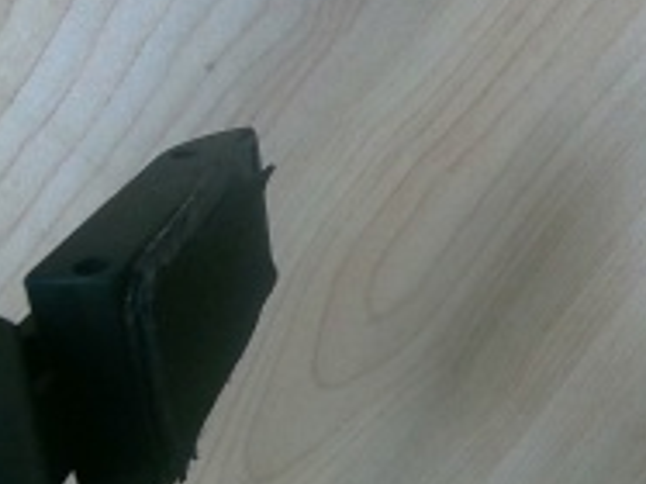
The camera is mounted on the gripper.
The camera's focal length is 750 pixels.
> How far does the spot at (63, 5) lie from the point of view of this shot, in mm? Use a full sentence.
The spot at (63, 5) lies at roughly 189 millimeters from the camera.
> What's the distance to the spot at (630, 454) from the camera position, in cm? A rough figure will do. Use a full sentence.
Along the camera's viewing axis, the spot at (630, 454) is 17 centimeters out.
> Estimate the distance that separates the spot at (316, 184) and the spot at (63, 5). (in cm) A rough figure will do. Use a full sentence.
The spot at (316, 184) and the spot at (63, 5) are 7 centimeters apart.
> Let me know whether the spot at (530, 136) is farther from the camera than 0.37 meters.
no
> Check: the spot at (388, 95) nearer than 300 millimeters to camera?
yes
